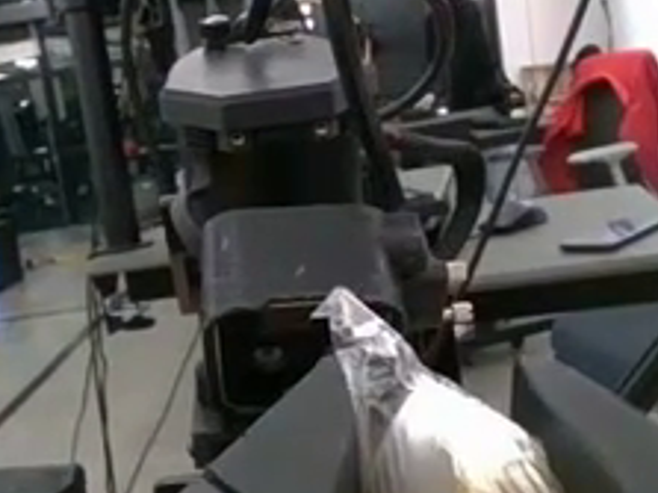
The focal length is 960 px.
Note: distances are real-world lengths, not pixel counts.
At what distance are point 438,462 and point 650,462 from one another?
0.77 inches

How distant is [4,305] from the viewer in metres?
6.093

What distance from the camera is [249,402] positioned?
26.6cm

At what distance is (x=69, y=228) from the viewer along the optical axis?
21.474 feet

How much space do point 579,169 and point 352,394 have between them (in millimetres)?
3414

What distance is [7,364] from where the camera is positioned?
16.321ft

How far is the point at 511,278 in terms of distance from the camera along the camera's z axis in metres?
1.196

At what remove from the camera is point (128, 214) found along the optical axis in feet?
4.352

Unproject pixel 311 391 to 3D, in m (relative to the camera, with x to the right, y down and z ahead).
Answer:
(-0.002, 0.014, 0.094)

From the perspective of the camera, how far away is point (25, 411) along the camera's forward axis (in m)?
4.110

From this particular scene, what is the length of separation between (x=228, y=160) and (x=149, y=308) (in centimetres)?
109.4

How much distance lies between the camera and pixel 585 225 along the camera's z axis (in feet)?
4.542

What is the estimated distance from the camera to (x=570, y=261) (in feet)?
3.957

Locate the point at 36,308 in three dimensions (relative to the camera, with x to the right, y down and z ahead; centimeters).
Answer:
(-179.8, 37.9, 594.0)

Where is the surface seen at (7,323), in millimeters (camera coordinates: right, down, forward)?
(-1916, 455, 5749)
